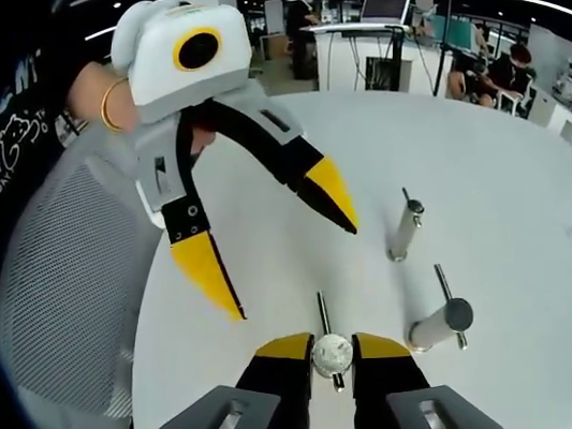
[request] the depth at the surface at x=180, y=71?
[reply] About 3.7 inches
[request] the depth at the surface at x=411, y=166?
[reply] About 10.1 inches
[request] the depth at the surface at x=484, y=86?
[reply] About 46.0 inches
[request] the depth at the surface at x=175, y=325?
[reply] About 6.7 inches
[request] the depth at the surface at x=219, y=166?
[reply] About 12.5 inches
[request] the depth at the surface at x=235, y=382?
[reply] About 5.2 inches
